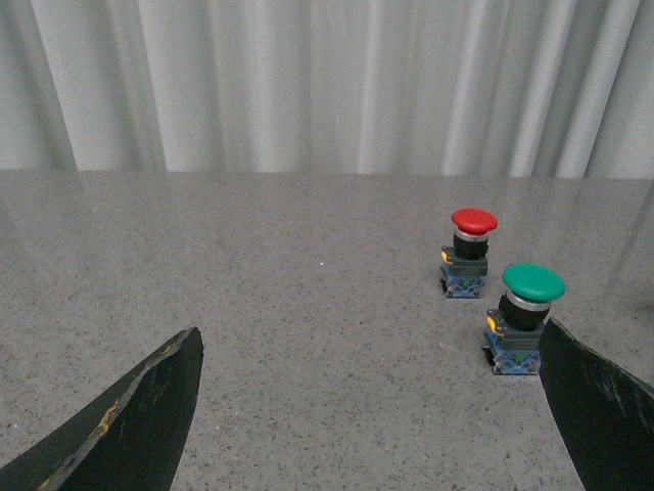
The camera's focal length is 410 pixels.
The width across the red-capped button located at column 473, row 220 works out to 1.4 inches.
